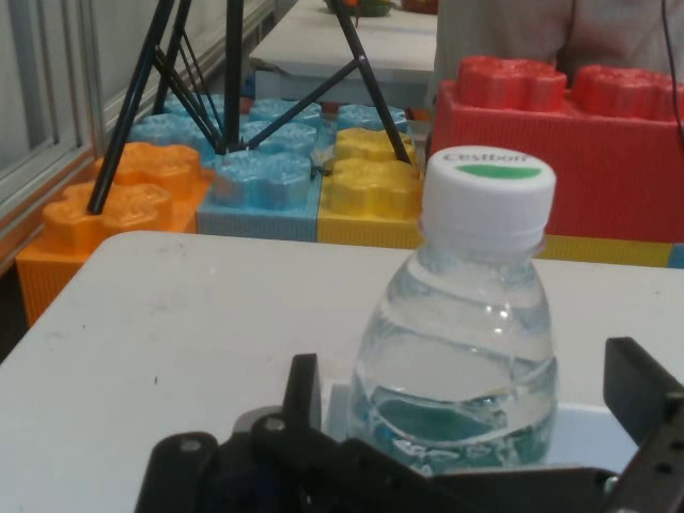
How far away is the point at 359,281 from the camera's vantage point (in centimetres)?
48.2

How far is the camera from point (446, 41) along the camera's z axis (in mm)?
939

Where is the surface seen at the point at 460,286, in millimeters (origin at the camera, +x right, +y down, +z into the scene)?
(30, 8, 165)

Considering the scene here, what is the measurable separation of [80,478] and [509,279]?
23.6 cm

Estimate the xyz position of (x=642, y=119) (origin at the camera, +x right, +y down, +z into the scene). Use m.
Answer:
(0.350, -0.159, 0.761)

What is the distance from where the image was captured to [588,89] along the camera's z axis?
78.0 cm

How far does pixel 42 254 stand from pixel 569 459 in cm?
58.4

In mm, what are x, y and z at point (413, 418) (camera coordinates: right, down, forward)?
(18, 43, 170)

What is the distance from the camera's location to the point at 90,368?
37.5 centimetres

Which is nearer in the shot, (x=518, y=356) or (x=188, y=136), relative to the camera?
(x=518, y=356)

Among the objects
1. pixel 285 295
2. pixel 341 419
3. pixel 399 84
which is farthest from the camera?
pixel 399 84

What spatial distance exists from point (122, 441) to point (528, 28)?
2.530 ft

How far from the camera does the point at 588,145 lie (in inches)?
30.03

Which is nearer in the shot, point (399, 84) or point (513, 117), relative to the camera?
point (513, 117)

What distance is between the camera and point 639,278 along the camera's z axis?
20.40 inches

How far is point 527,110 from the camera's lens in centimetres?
75.8

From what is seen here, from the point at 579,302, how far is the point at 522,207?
35.4 cm

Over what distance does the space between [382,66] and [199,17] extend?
601 mm

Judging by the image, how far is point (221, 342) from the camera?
404mm

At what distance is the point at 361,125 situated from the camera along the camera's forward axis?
1068 mm

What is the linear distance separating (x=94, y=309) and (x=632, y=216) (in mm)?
647

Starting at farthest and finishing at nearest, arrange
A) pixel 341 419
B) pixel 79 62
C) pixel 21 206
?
pixel 79 62 > pixel 21 206 > pixel 341 419

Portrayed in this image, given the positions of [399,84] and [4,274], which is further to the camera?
[399,84]
